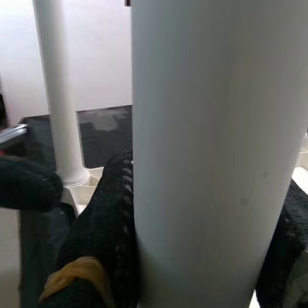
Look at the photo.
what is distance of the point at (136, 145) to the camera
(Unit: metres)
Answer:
That's 0.058 m.
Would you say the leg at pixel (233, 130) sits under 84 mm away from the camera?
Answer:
Yes.
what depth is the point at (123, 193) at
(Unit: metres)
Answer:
It's about 0.066 m away.
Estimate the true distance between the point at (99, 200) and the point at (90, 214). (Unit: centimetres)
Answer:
approx 0.4 cm
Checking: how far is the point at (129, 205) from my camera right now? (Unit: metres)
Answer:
Estimated at 0.064 m.
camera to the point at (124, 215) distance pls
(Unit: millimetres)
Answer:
Maybe 62 mm.
